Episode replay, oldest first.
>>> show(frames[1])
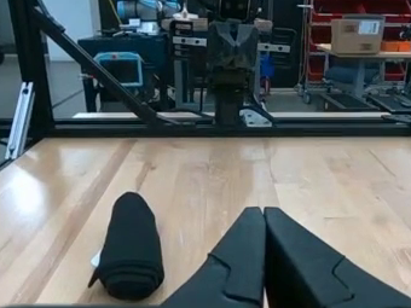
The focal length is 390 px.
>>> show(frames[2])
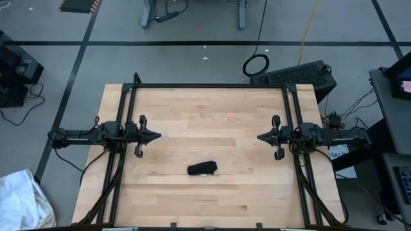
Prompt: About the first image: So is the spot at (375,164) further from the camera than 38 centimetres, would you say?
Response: yes

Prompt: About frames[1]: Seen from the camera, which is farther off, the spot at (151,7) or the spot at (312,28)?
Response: the spot at (312,28)

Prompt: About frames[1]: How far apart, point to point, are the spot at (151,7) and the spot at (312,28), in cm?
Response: 164.1 centimetres

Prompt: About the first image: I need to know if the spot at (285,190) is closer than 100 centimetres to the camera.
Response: yes

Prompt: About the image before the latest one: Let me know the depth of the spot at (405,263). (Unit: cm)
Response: 37.9 centimetres

